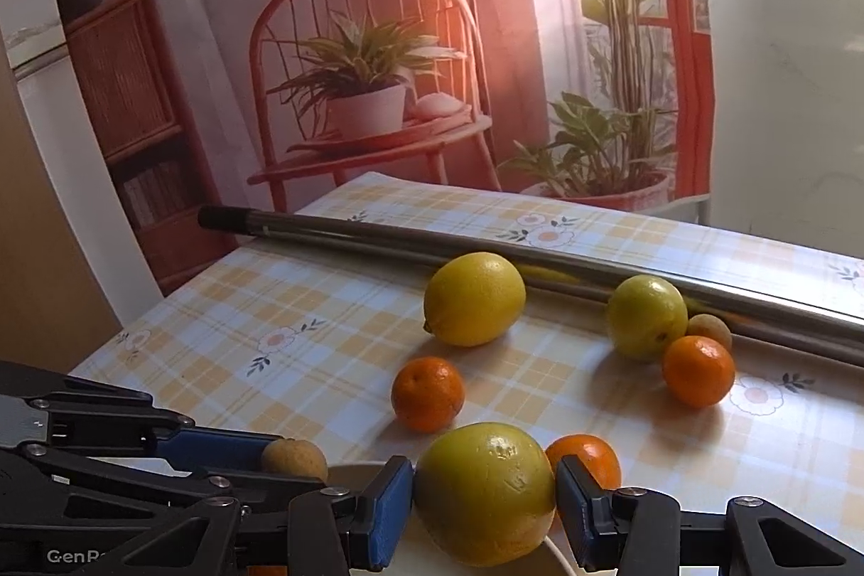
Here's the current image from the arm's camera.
Input: Looking at the yellow-green fruit @ 486,491, how wide is it?
A: 1.7 centimetres
B: 3.7 centimetres
C: 2.5 centimetres
Output: B
Input: Can you estimate how far the yellow-green fruit @ 486,491 is from the small brown fruit @ 712,330?
A: 34.6 centimetres
B: 19.7 centimetres
Output: B
Input: In terms of depth, which comes first from the camera: the small brown fruit @ 712,330 or the yellow-green fruit @ 486,491?
A: the yellow-green fruit
B: the small brown fruit
Output: A
